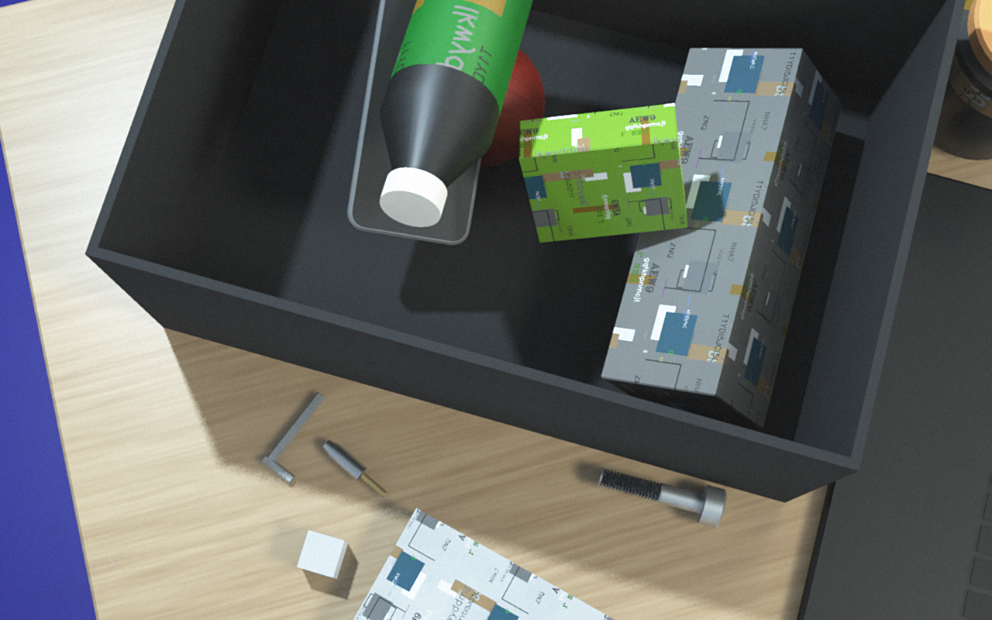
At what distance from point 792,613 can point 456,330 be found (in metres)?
0.253

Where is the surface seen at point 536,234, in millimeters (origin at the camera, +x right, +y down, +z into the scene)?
(24, -45, 863)

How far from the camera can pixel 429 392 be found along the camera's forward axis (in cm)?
80.5

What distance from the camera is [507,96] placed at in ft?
2.634

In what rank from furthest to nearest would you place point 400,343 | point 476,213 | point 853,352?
point 476,213
point 853,352
point 400,343

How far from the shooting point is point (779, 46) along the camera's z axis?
84.8 centimetres

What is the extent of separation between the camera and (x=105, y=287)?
0.858 metres

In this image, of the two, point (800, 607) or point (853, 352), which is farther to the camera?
point (800, 607)

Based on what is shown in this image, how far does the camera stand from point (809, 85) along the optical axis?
0.802 metres

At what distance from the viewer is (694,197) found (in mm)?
793

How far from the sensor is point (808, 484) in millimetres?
745

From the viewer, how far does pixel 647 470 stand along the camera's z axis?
0.835 meters

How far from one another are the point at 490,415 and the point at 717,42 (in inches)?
10.41

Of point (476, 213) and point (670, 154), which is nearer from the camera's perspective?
point (670, 154)

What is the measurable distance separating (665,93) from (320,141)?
0.702 feet

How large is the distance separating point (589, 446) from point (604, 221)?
0.138m

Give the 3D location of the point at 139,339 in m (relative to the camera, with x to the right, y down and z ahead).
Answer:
(-0.212, 0.018, 0.851)
